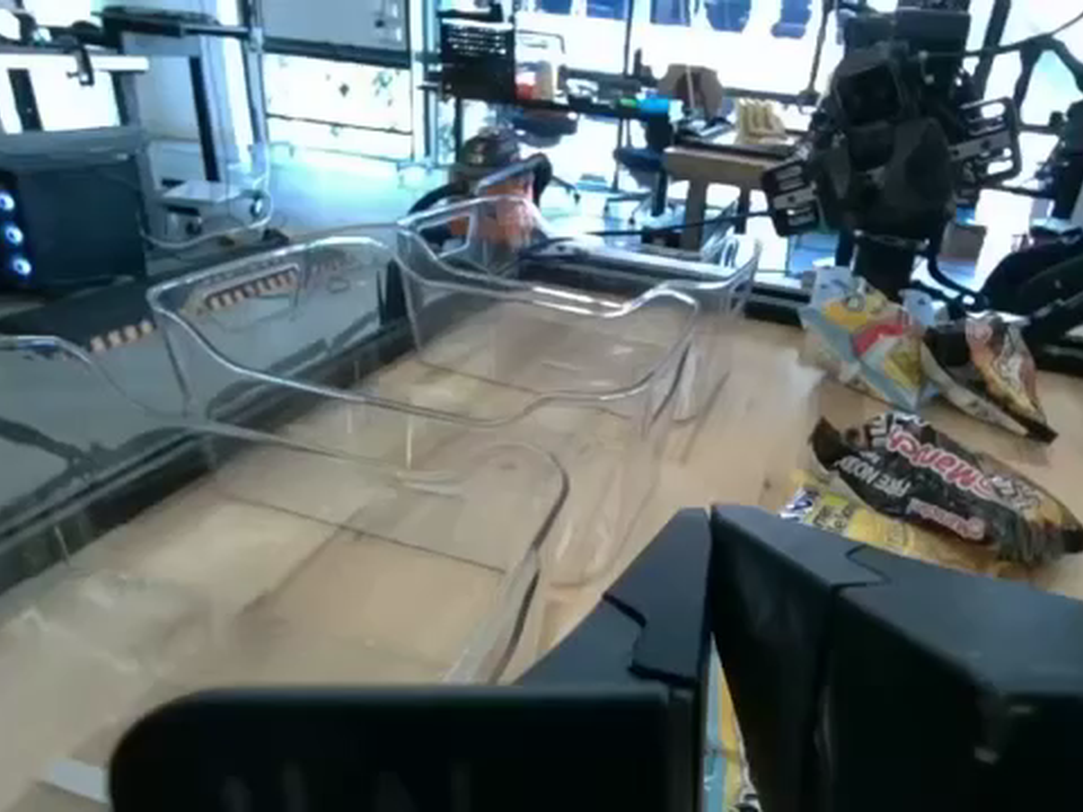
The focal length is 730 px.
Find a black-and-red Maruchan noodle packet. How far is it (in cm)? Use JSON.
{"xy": [926, 481], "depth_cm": 39.6}
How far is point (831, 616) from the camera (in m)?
0.061
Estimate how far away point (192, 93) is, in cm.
357.9
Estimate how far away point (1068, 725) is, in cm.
3.4
